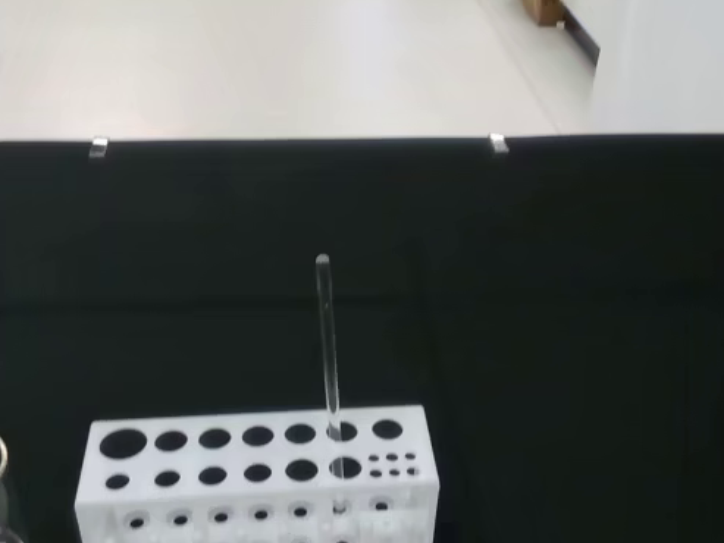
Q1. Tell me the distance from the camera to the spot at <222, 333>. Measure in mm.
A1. 827 mm.

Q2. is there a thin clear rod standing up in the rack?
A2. yes, a thin clear rod is sticking up out of it.

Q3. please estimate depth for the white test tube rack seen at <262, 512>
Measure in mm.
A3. 605 mm.

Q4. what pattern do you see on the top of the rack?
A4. it has rows of round holes in different sizes.

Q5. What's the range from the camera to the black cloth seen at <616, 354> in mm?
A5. 822 mm.

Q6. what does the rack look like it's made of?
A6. white plastic, it seems

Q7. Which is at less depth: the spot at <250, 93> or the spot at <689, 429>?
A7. The spot at <689, 429>.

